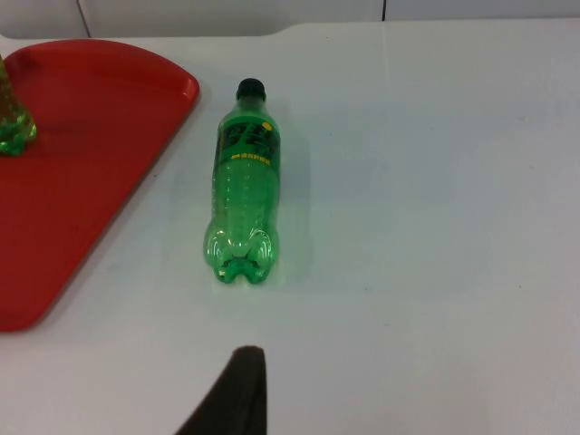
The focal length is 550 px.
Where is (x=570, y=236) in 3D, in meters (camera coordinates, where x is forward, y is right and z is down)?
(0.489, 0.246, 0.003)

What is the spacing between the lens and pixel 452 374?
411 millimetres

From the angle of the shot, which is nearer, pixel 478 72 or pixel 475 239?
pixel 475 239

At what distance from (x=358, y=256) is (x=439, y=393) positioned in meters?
0.134

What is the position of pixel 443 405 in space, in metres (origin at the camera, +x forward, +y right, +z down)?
(0.396, 0.110, 0.123)

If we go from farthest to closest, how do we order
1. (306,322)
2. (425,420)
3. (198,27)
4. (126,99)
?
(198,27), (126,99), (306,322), (425,420)

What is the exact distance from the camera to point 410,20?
2.372 ft

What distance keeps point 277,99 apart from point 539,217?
305 millimetres

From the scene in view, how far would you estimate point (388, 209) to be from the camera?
0.517 meters

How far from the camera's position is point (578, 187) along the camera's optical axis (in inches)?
20.70

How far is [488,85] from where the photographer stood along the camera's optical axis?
630 millimetres

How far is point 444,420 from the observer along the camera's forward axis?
15.34 inches

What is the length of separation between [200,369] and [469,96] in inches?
16.57

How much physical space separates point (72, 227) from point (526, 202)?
0.420 meters

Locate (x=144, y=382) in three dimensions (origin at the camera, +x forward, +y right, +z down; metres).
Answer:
(0.416, -0.108, 0.112)

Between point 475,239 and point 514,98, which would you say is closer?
point 475,239

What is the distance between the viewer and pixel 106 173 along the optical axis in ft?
1.828

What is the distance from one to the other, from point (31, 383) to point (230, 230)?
18.8 centimetres

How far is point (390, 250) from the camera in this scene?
48.7 cm

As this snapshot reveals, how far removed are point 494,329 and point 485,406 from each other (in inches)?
2.55

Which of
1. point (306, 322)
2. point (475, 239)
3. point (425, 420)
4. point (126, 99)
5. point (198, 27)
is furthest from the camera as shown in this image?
point (198, 27)

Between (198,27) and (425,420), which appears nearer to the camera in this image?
(425,420)

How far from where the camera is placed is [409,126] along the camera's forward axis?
59.1 centimetres
